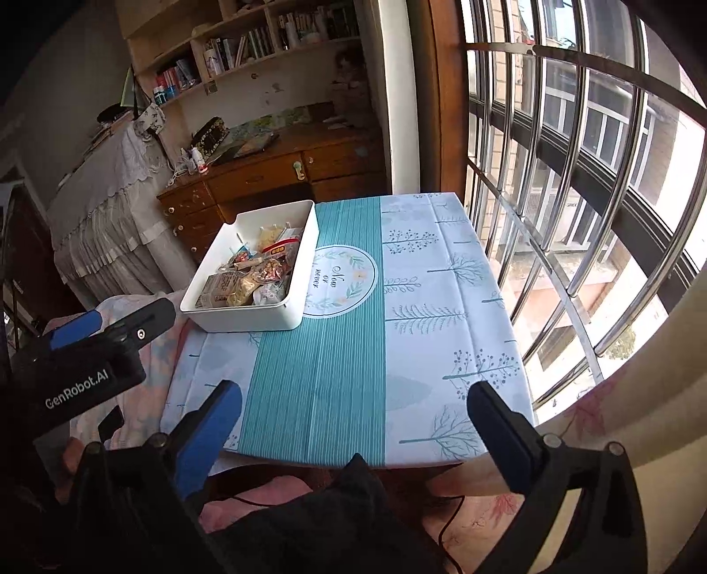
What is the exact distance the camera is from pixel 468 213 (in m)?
0.880

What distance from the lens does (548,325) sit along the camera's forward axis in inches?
16.97

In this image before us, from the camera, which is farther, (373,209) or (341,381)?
(373,209)

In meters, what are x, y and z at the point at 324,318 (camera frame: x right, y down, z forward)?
(-0.055, 0.026, 0.489)

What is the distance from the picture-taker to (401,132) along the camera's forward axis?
72.7 centimetres

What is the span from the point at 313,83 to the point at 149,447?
1.649m

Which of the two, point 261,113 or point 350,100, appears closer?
point 350,100

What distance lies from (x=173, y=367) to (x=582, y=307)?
3.204 feet

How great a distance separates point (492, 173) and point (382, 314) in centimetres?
54.2

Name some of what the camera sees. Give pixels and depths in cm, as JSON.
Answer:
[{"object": "bin", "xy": [247, 322], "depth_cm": 45.9}]

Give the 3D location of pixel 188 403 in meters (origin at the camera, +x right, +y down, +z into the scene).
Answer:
(-0.312, 0.186, 0.413)

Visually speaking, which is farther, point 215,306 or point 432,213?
point 432,213

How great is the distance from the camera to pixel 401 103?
64.4 cm

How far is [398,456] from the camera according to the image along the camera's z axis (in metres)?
0.326

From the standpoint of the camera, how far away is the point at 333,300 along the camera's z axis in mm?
512

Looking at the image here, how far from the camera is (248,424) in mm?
381

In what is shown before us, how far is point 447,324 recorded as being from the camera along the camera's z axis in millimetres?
442

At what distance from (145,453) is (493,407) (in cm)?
13.0
